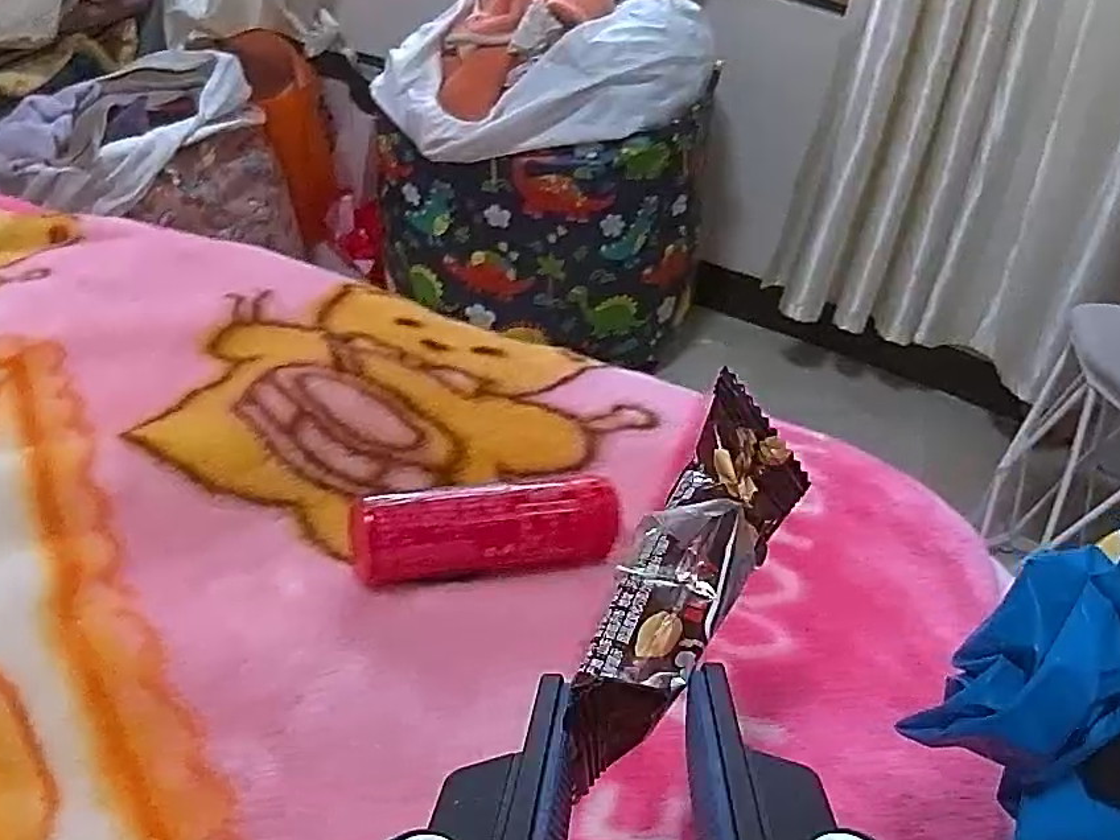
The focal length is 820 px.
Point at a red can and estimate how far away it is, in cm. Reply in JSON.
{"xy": [485, 531], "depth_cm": 26.1}
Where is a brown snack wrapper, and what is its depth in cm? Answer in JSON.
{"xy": [690, 568], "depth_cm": 13.0}
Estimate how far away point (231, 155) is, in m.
1.113
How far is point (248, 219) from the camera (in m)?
1.181
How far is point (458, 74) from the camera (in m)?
0.983
